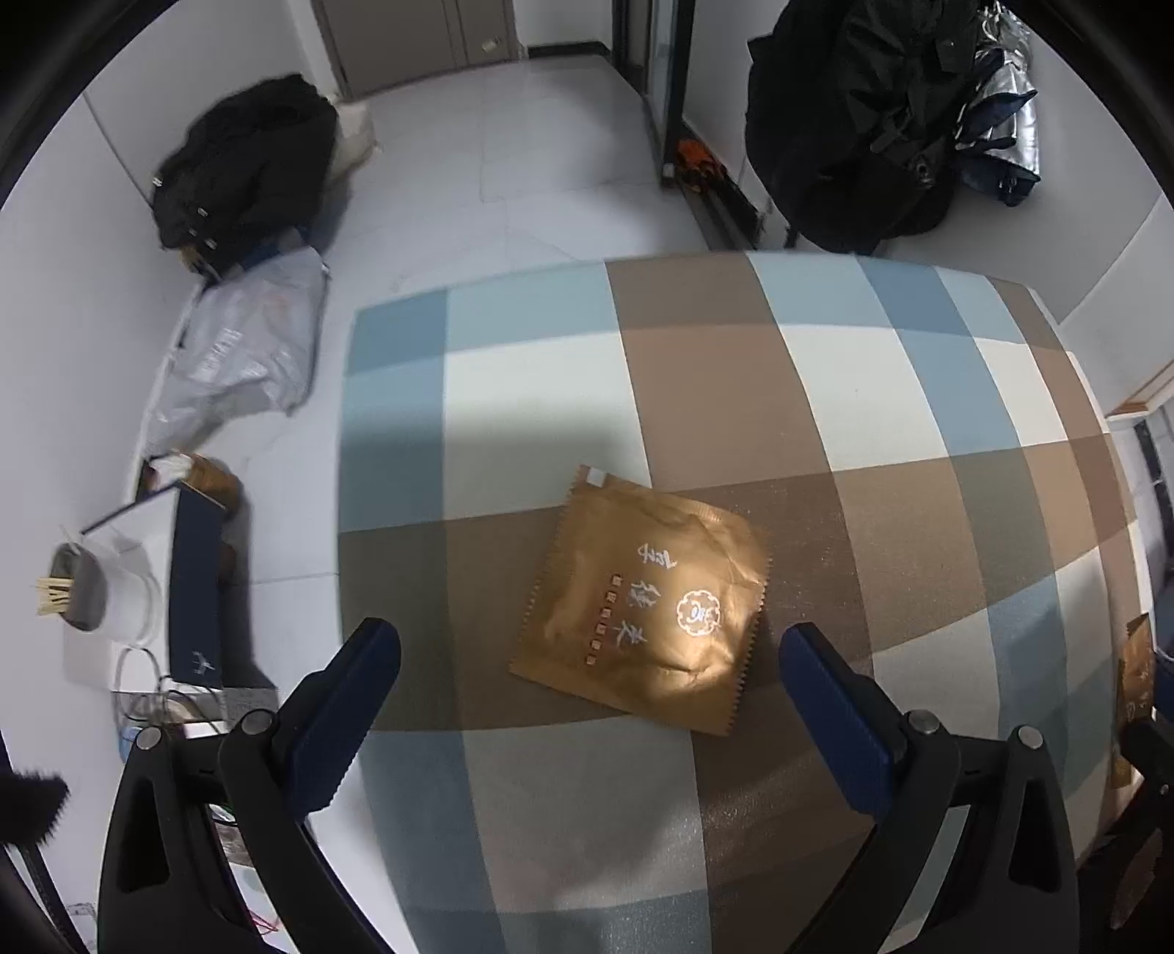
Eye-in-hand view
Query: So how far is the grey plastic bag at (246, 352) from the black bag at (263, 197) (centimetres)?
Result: Around 33.2 cm, point to point.
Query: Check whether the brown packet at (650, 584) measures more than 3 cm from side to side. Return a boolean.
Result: true
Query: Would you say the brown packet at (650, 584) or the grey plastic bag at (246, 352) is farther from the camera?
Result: The grey plastic bag is more distant.
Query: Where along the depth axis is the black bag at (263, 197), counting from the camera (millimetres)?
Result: That's 535 mm.
